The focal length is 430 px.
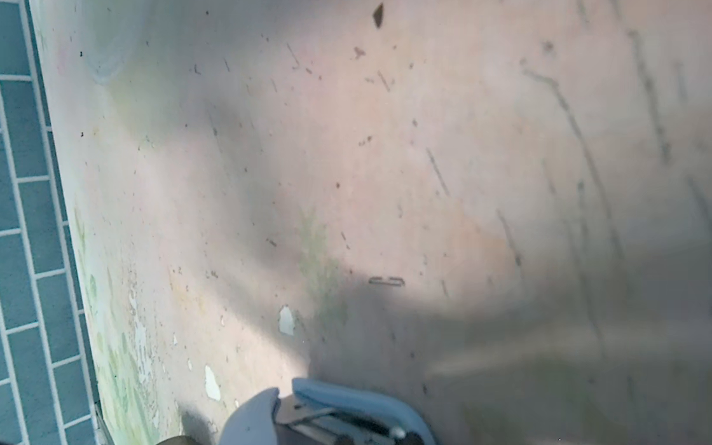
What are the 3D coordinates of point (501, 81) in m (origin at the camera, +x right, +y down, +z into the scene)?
(0.025, -0.023, 0.072)

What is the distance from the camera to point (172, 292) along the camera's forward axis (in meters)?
0.25

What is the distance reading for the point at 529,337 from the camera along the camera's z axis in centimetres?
7.7

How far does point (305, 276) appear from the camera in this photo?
13.3cm

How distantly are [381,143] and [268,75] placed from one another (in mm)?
53

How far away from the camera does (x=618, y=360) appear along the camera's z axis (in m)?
0.07

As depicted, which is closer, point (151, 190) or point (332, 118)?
point (332, 118)

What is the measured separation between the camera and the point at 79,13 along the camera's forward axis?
330 mm

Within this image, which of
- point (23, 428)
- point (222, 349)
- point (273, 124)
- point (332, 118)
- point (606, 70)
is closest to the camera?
point (606, 70)

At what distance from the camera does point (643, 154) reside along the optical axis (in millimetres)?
58

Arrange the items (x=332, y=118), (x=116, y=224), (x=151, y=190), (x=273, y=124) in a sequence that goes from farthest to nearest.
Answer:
(x=116, y=224)
(x=151, y=190)
(x=273, y=124)
(x=332, y=118)

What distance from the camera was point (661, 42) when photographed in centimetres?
5.4

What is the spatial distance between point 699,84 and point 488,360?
0.183ft

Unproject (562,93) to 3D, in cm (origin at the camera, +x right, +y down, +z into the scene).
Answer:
(3.2, -1.9, 6.5)

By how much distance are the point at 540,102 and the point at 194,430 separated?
0.873 feet

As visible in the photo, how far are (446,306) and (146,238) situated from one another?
9.42 inches

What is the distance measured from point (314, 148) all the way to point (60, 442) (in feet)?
2.50

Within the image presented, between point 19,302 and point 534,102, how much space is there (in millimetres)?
743

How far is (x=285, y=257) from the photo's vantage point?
0.463 ft

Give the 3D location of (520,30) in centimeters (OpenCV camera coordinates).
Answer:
(2.7, -2.9, 6.8)

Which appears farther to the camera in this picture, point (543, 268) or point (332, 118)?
point (332, 118)

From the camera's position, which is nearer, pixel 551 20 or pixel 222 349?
pixel 551 20

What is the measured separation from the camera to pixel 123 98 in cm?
26.7
